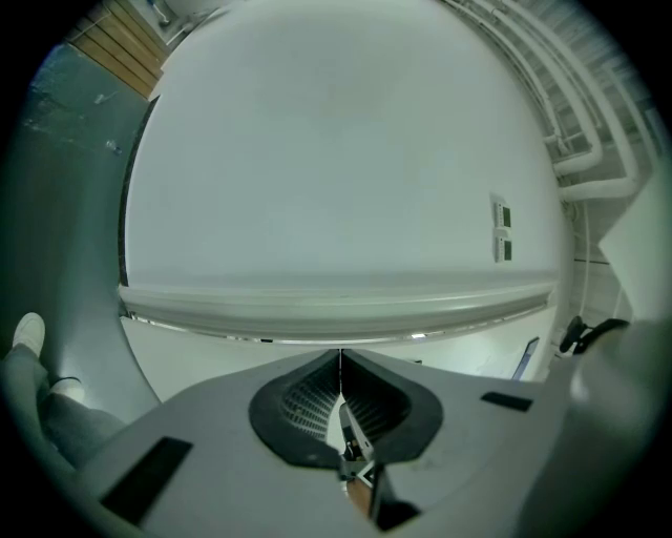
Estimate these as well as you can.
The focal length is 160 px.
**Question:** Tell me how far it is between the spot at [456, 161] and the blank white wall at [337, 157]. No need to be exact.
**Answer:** 358 mm

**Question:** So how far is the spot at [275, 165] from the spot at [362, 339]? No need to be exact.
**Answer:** 463 mm

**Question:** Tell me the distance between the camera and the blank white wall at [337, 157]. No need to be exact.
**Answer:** 332 mm

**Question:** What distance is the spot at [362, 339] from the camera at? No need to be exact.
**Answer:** 348 mm

